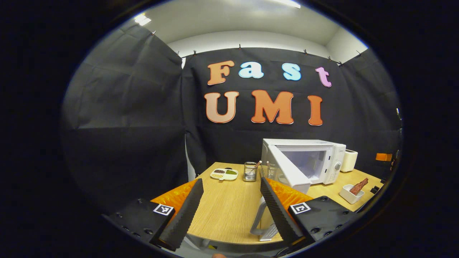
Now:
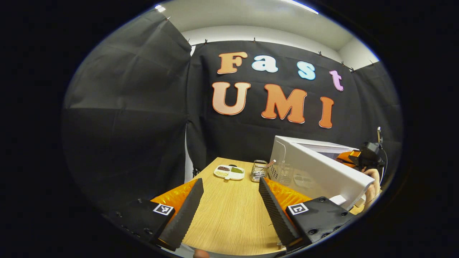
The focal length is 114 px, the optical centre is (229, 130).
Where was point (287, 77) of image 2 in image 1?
[272, 81]
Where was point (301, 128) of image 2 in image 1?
[290, 129]
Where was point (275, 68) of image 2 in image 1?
[261, 74]
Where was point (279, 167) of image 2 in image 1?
[266, 167]
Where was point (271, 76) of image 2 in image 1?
[257, 82]
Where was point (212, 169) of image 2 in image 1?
[209, 172]
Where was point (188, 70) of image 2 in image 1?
[181, 83]
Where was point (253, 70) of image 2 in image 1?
[240, 77]
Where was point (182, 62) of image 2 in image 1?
[174, 76]
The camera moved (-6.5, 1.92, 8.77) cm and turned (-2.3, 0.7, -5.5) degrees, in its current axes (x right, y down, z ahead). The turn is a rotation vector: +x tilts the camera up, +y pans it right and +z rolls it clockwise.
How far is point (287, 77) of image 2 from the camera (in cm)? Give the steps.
Match in image 1: (272, 81)
Lens distortion: too large to triangulate
Estimated depth ≈ 81.6 cm
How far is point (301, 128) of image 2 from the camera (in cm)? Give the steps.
Match in image 1: (290, 129)
Lens distortion: too large to triangulate
Estimated depth ≈ 80.7 cm
